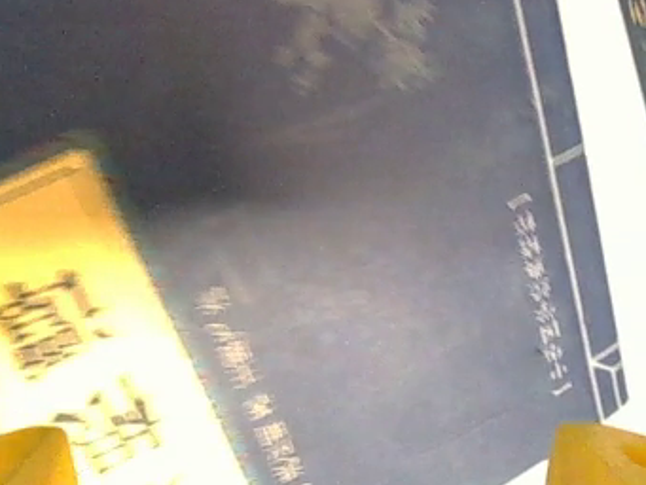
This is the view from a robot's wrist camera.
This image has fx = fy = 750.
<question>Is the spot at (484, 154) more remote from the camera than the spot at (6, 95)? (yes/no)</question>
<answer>Yes.</answer>
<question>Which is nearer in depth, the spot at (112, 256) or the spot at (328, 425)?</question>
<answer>The spot at (112, 256).</answer>
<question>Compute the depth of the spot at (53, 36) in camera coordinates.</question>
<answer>10.3 cm.</answer>
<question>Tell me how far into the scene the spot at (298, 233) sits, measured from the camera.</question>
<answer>12.7 cm.</answer>
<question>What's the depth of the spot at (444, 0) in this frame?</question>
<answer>12.3 cm.</answer>
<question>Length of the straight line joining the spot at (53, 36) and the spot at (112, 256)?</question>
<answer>3.4 cm.</answer>
